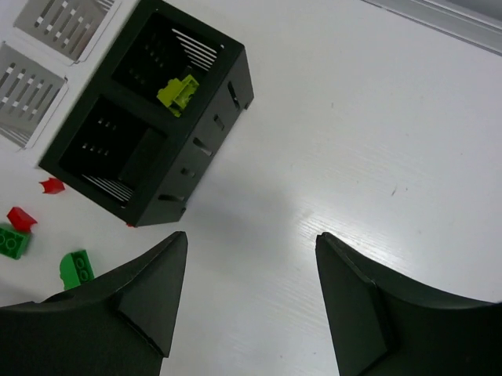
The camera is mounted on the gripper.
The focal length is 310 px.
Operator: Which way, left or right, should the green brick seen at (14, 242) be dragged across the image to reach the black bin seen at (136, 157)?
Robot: right
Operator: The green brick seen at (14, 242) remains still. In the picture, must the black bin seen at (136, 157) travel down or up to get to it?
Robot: down
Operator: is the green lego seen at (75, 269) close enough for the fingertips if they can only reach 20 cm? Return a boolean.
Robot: False
